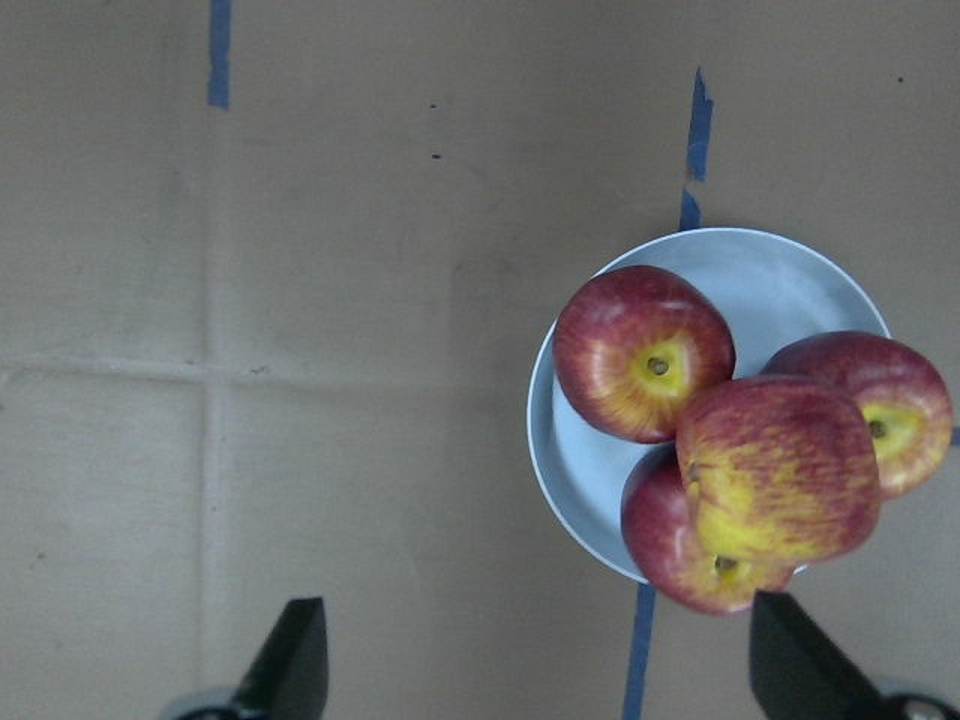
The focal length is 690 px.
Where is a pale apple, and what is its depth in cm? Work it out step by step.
Position in the image: (774, 449)
Opposite edges: (760, 376), (798, 564)
Apparent size = sqrt((798 - 760)**2 + (564 - 376)**2) = 192 px
Actual size ~ 6.7 cm
Distance = focal length * actual size / apparent size = 690 * 6.7 / 192 = 24.1 cm
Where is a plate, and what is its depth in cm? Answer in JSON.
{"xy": [777, 293], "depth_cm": 34.7}
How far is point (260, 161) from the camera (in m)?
0.34
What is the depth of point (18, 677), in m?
0.38
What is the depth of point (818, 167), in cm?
34.1
